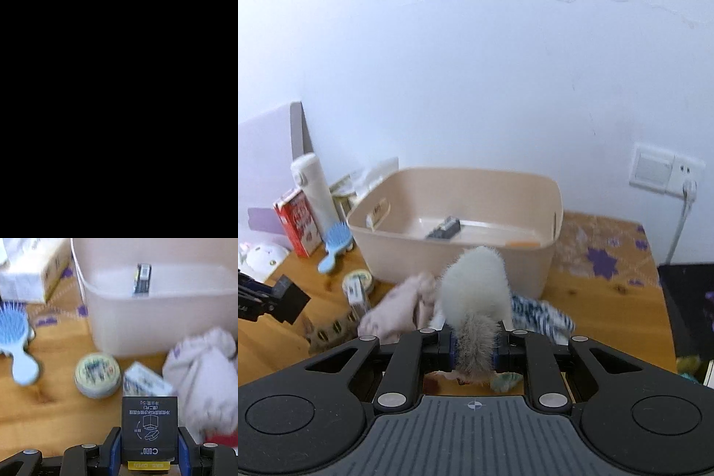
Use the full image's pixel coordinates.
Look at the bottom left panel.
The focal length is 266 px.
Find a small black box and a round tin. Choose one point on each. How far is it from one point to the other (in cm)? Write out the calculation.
Small black box: at (150, 427), depth: about 13.2 cm
Round tin: at (97, 375), depth: about 30.1 cm
Difference across the image: about 6.3 cm
Depth difference = 30.1 - 13.2 = 16.9 cm
Distance = sqrt(difference across the image^2 + depth difference^2) = sqrt(6.3^2 + 16.9^2) = 18.0 cm
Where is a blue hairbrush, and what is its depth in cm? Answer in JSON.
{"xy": [12, 336], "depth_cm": 31.7}
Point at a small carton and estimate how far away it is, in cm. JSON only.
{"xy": [146, 382], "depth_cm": 25.2}
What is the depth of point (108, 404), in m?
0.31
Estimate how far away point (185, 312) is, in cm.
26.8
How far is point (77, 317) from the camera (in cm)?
37.4
